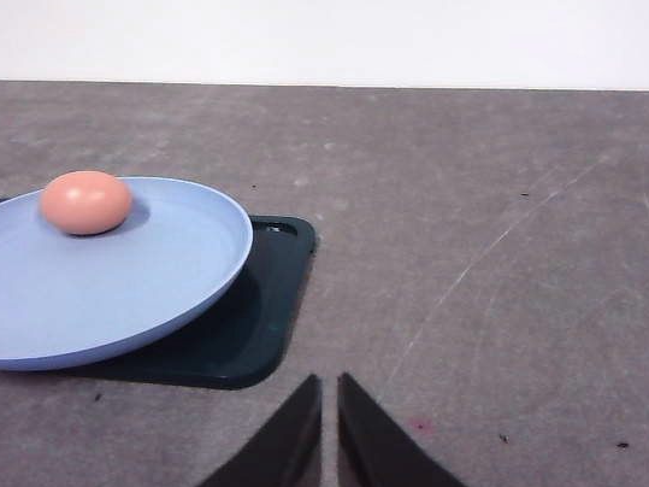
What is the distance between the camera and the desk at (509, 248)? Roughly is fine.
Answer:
382 millimetres
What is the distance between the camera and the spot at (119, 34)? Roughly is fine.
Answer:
710 millimetres
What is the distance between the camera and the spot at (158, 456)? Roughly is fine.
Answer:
241 millimetres
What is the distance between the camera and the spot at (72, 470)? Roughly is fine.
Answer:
235 millimetres
